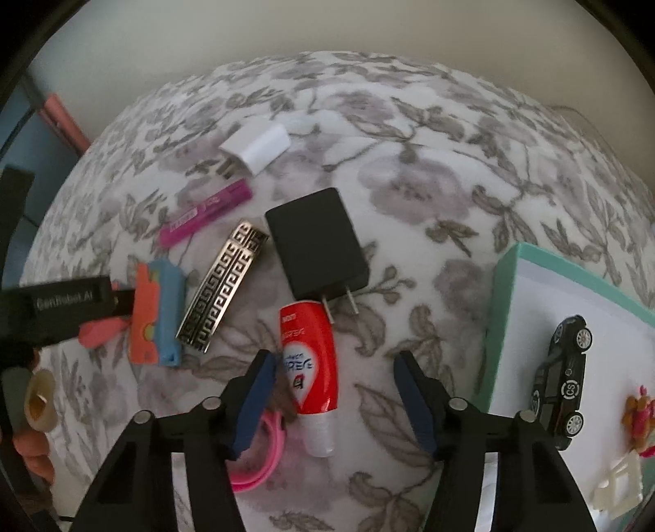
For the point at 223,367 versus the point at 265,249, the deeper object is the point at 265,249.
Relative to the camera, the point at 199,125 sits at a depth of 0.229 m.
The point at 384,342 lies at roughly 0.128 m from the camera.
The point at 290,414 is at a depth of 0.121 m.
